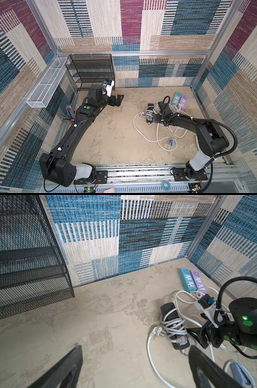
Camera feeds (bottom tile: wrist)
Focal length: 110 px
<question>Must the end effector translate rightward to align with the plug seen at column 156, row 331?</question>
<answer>yes</answer>
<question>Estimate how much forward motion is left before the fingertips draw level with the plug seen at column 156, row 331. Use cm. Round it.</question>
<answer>24</answer>
